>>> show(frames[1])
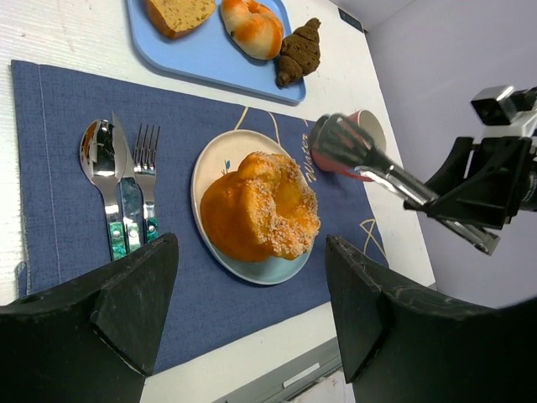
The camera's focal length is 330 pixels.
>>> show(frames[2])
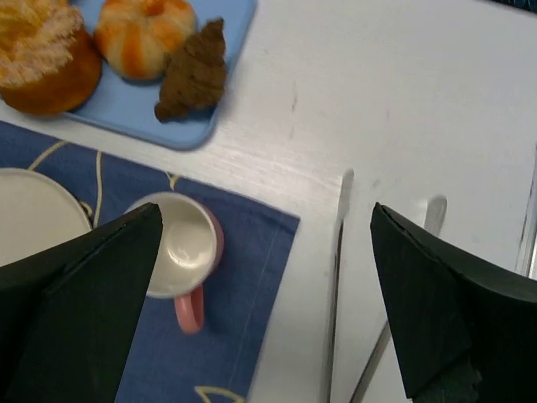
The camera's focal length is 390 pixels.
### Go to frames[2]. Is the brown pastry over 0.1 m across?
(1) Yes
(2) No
(2)

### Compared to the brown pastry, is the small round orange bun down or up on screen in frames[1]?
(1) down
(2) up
(1)

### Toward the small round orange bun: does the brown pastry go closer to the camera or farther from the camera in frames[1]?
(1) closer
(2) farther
(1)

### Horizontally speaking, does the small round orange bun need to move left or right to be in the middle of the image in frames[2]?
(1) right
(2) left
(1)

